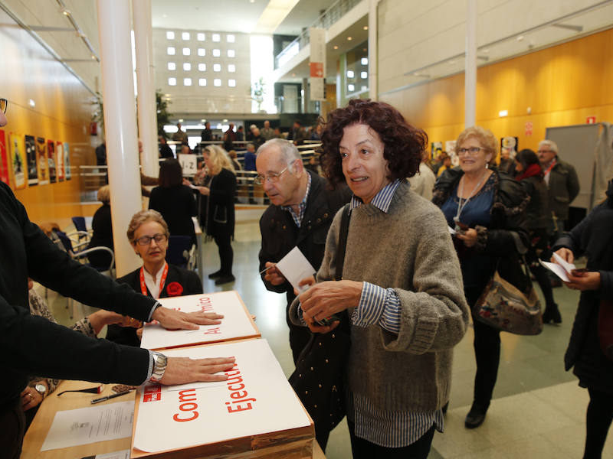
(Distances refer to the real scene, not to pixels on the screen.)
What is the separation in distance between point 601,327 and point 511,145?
925cm

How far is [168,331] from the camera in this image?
131 cm

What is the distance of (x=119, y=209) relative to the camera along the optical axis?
3295 millimetres

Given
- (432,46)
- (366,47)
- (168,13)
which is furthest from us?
(168,13)

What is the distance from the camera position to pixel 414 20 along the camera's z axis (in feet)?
42.0

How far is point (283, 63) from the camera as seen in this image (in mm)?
27076

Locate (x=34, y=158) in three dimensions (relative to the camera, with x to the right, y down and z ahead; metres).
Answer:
(-5.34, -1.39, 8.22)

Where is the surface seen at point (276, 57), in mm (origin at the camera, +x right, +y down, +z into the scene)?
(-2093, -12275, 29618)

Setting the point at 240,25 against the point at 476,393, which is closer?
the point at 476,393

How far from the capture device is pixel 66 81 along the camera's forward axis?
471 inches

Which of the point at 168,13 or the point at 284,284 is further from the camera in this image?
the point at 168,13

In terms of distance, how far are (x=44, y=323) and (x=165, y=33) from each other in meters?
33.6

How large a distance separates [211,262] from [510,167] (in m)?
5.32

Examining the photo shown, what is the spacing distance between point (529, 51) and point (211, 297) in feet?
34.6

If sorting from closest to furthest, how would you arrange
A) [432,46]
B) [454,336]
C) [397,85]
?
[454,336] → [432,46] → [397,85]

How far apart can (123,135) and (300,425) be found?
2.98 metres

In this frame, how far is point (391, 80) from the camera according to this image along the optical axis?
48.2 feet

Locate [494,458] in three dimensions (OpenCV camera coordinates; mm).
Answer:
(1095, 1335, 2394)

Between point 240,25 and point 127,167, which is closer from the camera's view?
point 127,167

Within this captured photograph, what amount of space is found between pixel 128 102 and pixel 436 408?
2.99 metres

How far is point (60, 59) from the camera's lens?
36.8 ft

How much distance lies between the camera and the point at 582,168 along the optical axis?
734 cm

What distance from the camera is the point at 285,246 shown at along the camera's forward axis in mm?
2301
